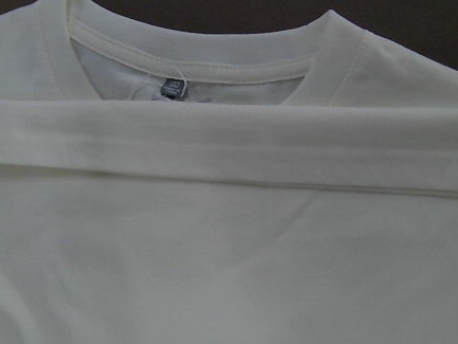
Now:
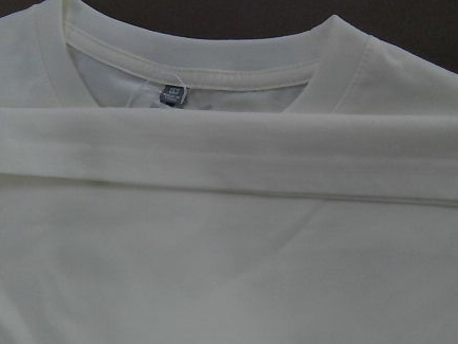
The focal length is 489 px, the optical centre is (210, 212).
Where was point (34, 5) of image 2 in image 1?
[39, 0]
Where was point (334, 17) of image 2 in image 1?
[330, 12]
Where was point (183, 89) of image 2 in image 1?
[183, 82]
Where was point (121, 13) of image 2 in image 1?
[123, 8]
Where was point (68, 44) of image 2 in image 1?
[72, 39]
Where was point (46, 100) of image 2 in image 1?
[50, 93]
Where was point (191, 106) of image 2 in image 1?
[191, 99]
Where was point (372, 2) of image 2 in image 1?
out of view
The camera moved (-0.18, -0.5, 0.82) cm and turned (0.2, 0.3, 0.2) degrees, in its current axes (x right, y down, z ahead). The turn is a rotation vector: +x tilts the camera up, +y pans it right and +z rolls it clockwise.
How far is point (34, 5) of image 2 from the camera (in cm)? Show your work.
In image 1: (39, 0)
Lens distortion: small
Corrected for the turn = (39, 0) rotated by (-0.2, -0.3, -0.2) degrees = (36, 2)
Shift in y = 2 - 5 = -3 px, too small to triangulate
Depth ≈ 30.6 cm
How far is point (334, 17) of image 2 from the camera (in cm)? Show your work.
In image 1: (330, 12)
Lens distortion: small
Corrected for the turn = (330, 12) rotated by (-0.2, -0.3, -0.2) degrees = (326, 14)
Shift in x = 326 - 334 = -8 px, too small to triangulate
Depth ≈ 25.9 cm
